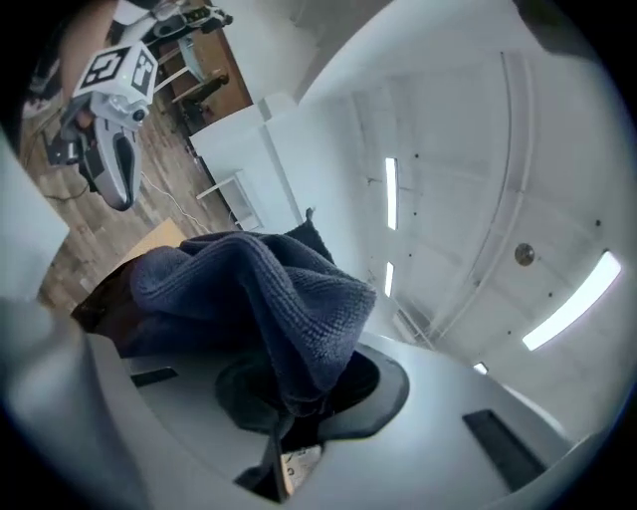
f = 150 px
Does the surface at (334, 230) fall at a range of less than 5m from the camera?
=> yep
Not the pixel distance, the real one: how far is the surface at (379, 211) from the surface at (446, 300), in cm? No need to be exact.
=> about 246cm
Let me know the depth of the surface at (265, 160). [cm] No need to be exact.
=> about 269cm
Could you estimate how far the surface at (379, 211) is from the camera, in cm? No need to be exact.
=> about 344cm
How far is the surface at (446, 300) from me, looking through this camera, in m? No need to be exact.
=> about 2.38m
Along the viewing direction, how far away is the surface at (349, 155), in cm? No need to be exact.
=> about 299cm
